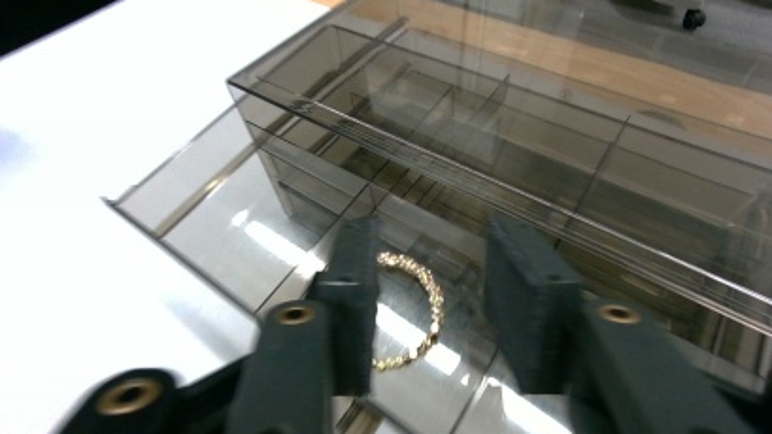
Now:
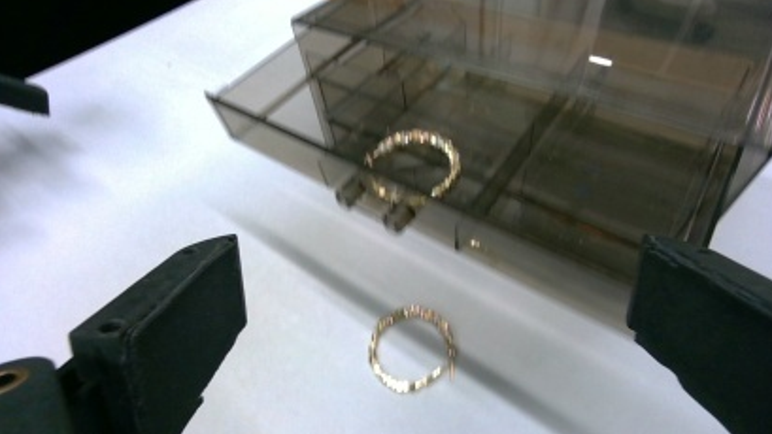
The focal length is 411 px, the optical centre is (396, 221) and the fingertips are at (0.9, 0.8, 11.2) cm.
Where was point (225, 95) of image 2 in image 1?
[127, 198]
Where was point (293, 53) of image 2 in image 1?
[232, 121]
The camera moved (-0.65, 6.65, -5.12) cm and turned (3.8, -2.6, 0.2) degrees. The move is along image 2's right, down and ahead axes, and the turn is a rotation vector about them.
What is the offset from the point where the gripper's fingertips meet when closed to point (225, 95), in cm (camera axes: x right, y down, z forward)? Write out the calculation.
Same point in image 1: (127, 198)
Lens distortion: small
Corrected for the turn = (127, 198) rotated by (-3.8, 2.6, -0.2) degrees = (153, 226)
Shift in y = 226 − 95 = 131 px
Pixels from centre = 226 − 221 = 5 px
Depth = (focal length × move down − pixels from centre × move ahead) ÷ shift = (411 × 6.65 − 5 × (-5.12)) ÷ 131 = (2733.15 − (-25.6)) ÷ 131 = 2758.75 ÷ 131 = 21.1 cm
Right of the camera = (x − centre x) × depth ÷ focal length = (225 − 396) × 21.1 ÷ 411 = -8.8 cm
Down from the camera = (y − centre y) × depth ÷ focal length = (95 − 221) × 21.1 ÷ 411 = -6.5 cm
Offset = (right, down, depth) − fingertips = (-8.8, -6.5, 21.1) − (0.9, 0.8, 11.2) = (-9.7, -7.3, 9.9) cm
Would closing now pinch that exact spot? no
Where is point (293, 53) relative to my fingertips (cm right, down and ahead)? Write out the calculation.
Same point in image 1: (232, 121)
Lens distortion: small
Corrected for the turn = (232, 121) rotated by (-3.8, 2.6, -0.2) degrees = (255, 151)
Shift in y = 151 − 53 = 98 px
Pixels from centre = 151 − 221 = -70 px
Depth = (focal length × move down − pixels from centre × move ahead) ÷ shift = (411 × 6.65 − (-70) × (-5.12)) ÷ 98 = (2733.15 − 358.4) ÷ 98 = 2374.75 ÷ 98 = 24.2 cm
Right of the camera = (x − centre x) × depth ÷ focal length = (293 − 396) × 24.2 ÷ 411 = -6.1 cm
Down from the camera = (y − centre y) × depth ÷ focal length = (53 − 221) × 24.2 ÷ 411 = -9.9 cm
Offset = (right, down, depth) − fingertips = (-6.1, -9.9, 24.2) − (0.9, 0.8, 11.2) = (-7.0, -10.7, 13.0) cm
Would closing now pinch that exact spot? no
